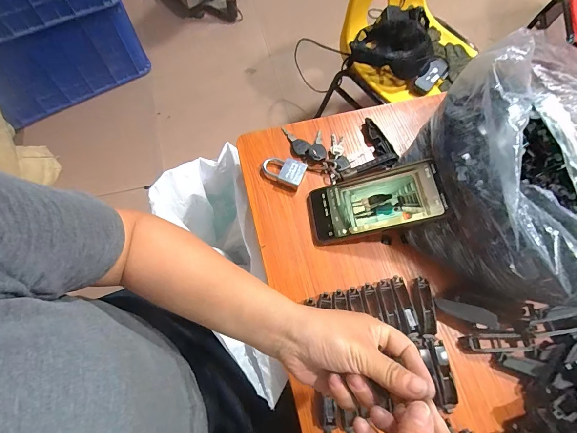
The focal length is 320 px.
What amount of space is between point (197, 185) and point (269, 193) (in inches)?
6.14

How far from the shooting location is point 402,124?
0.515 metres

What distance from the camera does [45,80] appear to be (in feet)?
3.664

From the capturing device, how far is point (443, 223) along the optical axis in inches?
15.62

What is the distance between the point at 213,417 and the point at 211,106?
111.1 cm

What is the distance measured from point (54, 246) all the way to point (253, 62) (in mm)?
1270

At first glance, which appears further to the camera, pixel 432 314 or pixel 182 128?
pixel 182 128

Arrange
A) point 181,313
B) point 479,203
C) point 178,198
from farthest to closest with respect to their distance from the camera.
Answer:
point 178,198 → point 479,203 → point 181,313

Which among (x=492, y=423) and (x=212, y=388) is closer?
(x=492, y=423)

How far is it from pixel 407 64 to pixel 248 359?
857 millimetres

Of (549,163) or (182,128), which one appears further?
(182,128)

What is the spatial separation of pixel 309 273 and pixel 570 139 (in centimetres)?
35.7

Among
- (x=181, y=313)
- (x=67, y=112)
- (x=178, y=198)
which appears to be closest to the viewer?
(x=181, y=313)

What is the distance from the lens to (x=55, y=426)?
0.596 feet

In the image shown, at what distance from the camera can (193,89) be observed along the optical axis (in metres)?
1.280

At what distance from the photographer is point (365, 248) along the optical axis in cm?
43.4

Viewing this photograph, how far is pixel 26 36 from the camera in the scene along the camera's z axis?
3.194ft

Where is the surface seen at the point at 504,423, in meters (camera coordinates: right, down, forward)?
(0.239, 0.230, 0.376)

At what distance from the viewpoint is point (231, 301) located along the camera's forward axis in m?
0.286

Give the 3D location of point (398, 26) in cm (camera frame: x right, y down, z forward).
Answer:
(30.7, -53.6, 90.9)

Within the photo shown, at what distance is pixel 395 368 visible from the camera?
0.809 feet

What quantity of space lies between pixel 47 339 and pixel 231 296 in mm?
136

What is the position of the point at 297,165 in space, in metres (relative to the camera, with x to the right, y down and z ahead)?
(0.012, -0.073, 0.457)
